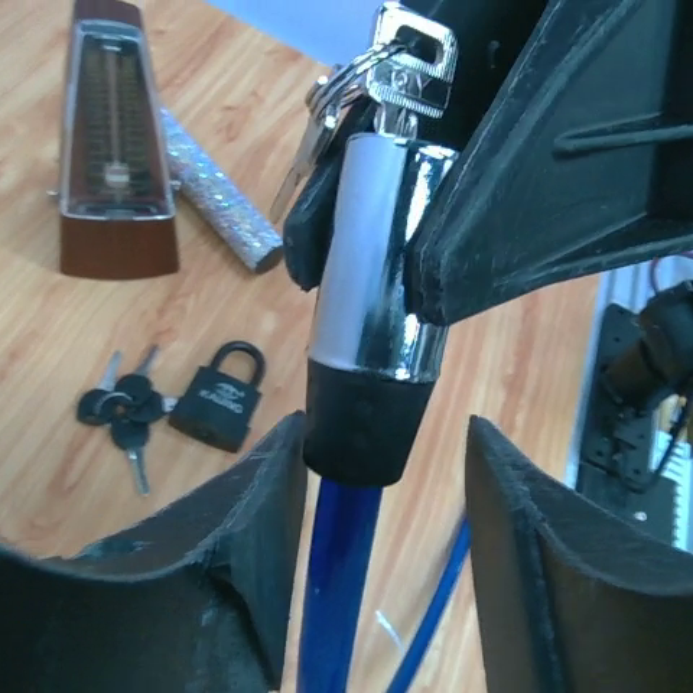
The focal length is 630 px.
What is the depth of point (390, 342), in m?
0.10
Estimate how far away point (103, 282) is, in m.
0.50
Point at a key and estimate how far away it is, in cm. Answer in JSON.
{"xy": [90, 410], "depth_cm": 44.5}
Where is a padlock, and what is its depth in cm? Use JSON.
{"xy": [217, 404], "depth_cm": 45.8}
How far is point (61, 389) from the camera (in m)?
0.45
